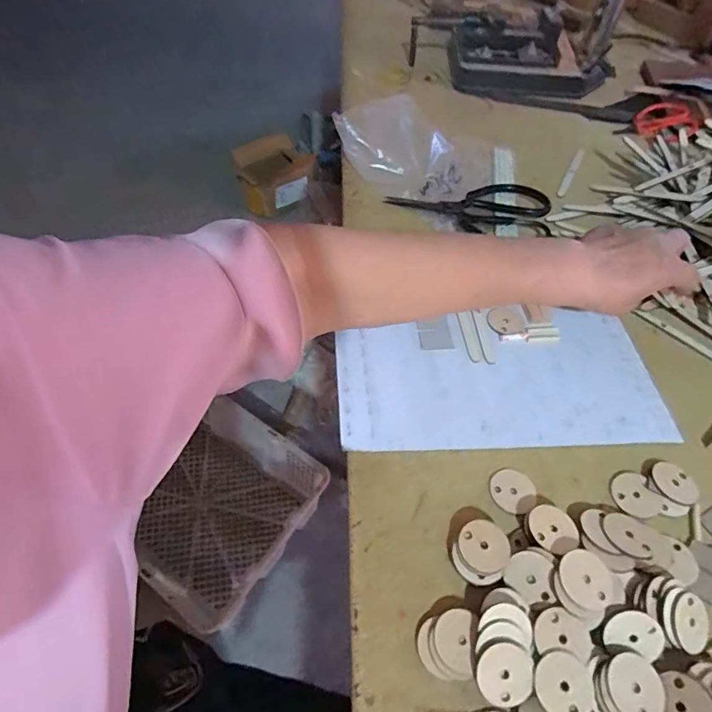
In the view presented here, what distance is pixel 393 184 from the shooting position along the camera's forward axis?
0.609 m

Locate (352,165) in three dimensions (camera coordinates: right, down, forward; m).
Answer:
(-0.005, -0.243, 0.614)

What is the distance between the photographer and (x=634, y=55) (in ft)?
2.906

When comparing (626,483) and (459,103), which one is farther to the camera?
(459,103)

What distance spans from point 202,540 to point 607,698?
0.930m

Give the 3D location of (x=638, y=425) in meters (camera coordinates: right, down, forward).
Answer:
(0.233, 0.057, 0.419)

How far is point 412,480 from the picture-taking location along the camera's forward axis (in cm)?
37.9

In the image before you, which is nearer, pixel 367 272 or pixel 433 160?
pixel 367 272

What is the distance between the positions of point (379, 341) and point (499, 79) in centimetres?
58.5

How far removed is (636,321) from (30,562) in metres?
0.518

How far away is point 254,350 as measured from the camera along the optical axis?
0.294 meters

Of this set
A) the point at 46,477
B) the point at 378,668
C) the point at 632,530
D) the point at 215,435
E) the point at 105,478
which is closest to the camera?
the point at 46,477

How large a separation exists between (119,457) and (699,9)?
51.91 inches

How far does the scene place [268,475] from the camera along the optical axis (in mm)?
1148

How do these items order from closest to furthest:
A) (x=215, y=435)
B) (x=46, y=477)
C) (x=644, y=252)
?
(x=46, y=477)
(x=644, y=252)
(x=215, y=435)

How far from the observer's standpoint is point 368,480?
0.376 meters

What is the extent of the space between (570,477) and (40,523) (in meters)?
0.353

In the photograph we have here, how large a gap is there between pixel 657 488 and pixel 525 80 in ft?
2.200

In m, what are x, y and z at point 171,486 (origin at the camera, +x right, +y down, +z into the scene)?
(-0.431, 0.302, 1.129)

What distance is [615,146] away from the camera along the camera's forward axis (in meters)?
0.723

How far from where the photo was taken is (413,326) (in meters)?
0.471

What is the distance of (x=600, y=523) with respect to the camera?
1.160 ft

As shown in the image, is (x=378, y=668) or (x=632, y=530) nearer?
(x=378, y=668)
